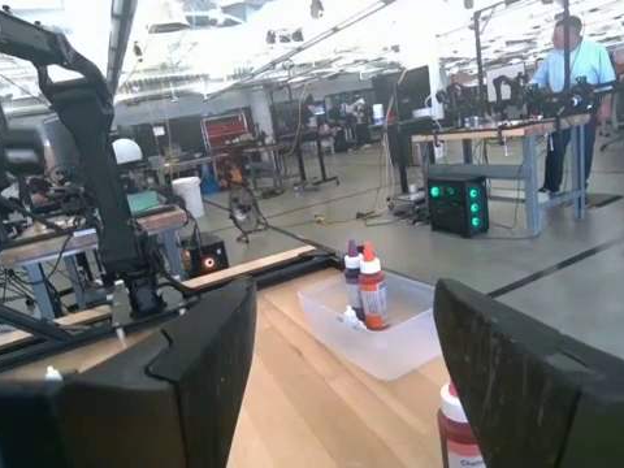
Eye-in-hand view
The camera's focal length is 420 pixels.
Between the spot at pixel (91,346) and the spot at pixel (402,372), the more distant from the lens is the spot at pixel (91,346).
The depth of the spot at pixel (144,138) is 15.0 ft.
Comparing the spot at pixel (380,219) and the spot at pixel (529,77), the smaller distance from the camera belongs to the spot at pixel (529,77).
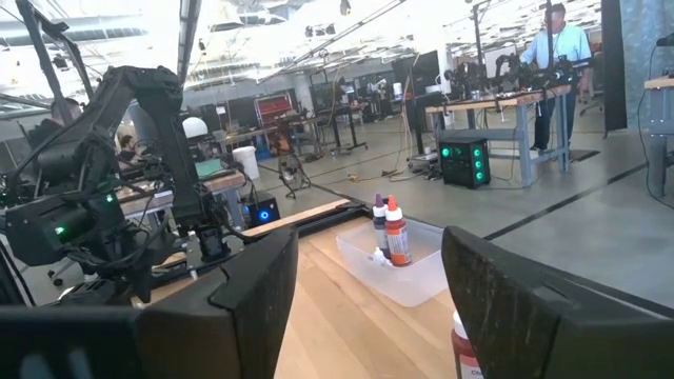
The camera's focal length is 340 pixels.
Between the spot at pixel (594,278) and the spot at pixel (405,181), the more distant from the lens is the spot at pixel (405,181).
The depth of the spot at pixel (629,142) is 12.6 ft.
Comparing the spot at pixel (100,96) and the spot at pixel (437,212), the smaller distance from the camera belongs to the spot at pixel (100,96).
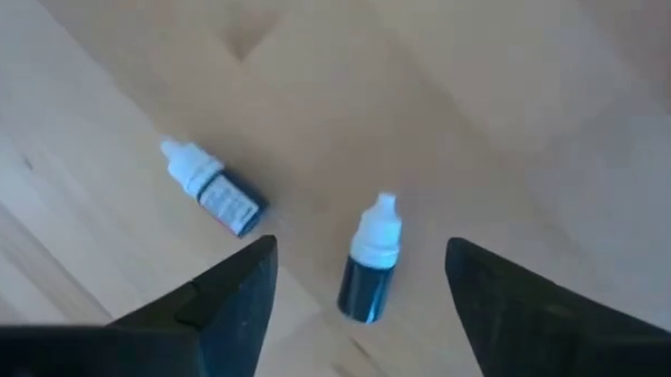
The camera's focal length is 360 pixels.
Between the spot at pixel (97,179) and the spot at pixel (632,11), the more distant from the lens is the spot at pixel (97,179).
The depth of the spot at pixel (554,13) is 0.4 ft.
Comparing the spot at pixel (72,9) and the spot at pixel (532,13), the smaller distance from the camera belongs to the spot at pixel (532,13).
